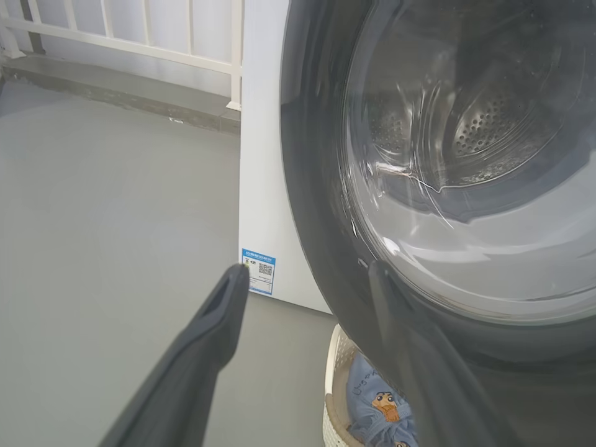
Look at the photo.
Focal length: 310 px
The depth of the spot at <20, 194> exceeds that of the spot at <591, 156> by 45.1cm.
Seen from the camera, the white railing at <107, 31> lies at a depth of 115.3cm.
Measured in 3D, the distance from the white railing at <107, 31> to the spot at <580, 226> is 153.2cm.
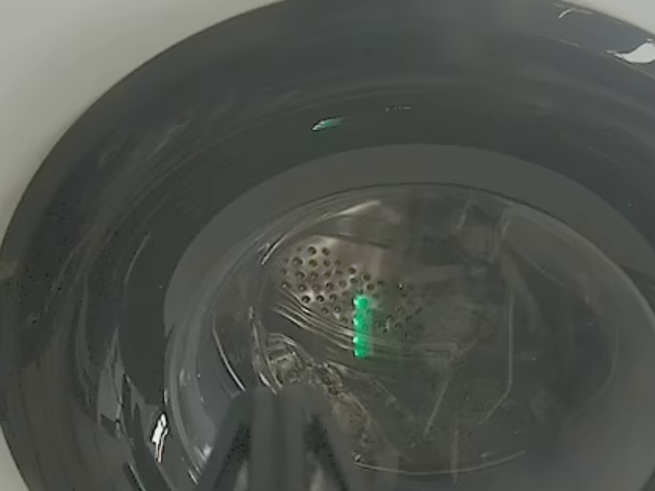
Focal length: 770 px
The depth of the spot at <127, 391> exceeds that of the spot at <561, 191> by 6.7cm.
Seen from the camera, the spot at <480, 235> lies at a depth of 42.0cm.
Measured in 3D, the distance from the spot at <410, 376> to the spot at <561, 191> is 17.9cm.
